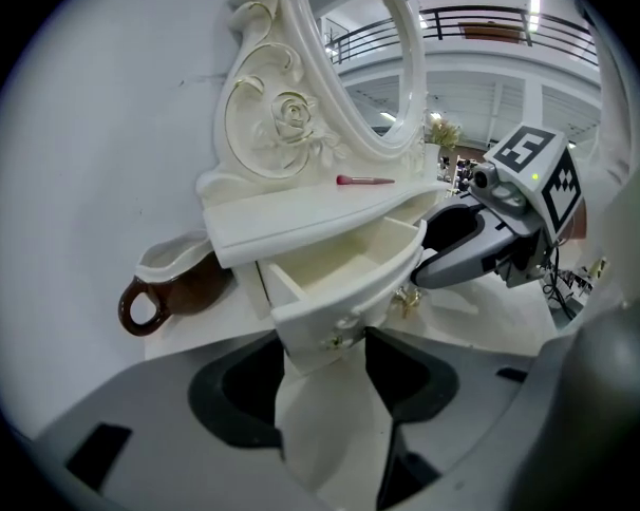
From the viewpoint of this photo, the spot at (x=344, y=158) is 260 mm away.
The spot at (x=295, y=186) and the spot at (x=344, y=158) sit about 116 mm from each other.
Measured from the camera, the spot at (x=248, y=115) is 139 mm away.
From where the picture was taken, the spot at (x=400, y=234) is about 131 mm away.
The depth gap between the spot at (x=292, y=129) and the farther spot at (x=286, y=168) is 40 mm.
The camera's distance to the spot at (x=343, y=155) comes out to 255 mm.
